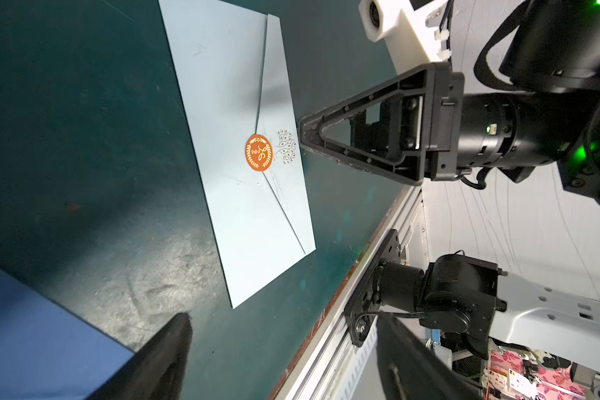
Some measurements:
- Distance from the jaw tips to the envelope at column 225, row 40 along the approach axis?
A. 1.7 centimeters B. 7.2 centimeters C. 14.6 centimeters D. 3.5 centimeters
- C
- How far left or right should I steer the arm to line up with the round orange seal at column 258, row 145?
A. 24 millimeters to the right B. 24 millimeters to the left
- B
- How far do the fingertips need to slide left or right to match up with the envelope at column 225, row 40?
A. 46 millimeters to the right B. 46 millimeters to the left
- B
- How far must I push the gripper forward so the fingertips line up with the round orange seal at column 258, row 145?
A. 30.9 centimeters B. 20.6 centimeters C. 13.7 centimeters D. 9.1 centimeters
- C
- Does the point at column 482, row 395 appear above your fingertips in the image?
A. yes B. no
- B
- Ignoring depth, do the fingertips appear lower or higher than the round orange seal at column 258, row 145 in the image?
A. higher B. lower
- B
